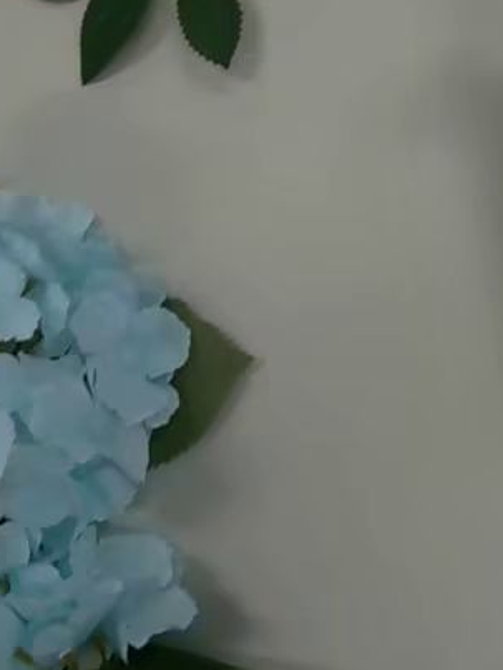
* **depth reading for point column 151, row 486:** 327 mm
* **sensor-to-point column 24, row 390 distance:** 256 mm
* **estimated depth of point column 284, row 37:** 291 mm
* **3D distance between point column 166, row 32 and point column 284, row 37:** 58 mm
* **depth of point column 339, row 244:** 286 mm
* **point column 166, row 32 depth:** 311 mm
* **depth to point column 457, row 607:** 273 mm
